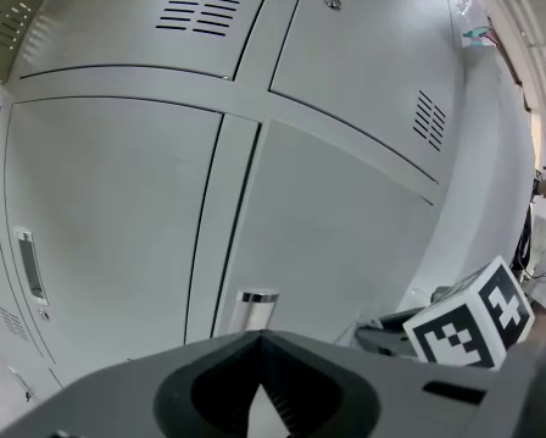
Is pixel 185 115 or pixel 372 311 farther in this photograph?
pixel 372 311

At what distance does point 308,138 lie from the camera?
0.468 feet

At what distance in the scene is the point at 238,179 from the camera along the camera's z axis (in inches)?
6.20

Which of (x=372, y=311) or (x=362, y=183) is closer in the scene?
(x=362, y=183)

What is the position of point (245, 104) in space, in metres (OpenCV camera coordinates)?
(-0.022, -0.098, 0.145)

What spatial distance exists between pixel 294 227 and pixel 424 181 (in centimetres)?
20.1

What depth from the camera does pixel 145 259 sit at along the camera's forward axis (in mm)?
150

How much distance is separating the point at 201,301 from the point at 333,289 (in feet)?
0.480

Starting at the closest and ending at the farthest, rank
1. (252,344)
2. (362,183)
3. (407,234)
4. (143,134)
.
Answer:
(252,344), (143,134), (362,183), (407,234)

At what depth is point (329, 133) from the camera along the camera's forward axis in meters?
0.168

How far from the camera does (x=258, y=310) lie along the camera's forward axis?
0.549ft

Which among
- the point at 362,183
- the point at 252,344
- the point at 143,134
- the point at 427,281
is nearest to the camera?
the point at 252,344

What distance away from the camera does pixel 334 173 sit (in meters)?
0.159

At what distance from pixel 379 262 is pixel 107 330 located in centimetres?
35.3

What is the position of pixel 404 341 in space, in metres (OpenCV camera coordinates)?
(0.138, 0.120, 0.142)

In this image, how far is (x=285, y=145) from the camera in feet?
0.454

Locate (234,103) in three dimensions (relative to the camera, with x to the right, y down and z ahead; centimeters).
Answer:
(-3.1, -9.8, 14.2)

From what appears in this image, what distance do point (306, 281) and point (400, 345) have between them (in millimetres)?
122

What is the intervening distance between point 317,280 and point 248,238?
0.089 m

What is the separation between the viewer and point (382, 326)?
199 mm

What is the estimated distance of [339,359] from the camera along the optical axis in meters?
0.066

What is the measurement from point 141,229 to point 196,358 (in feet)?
0.424
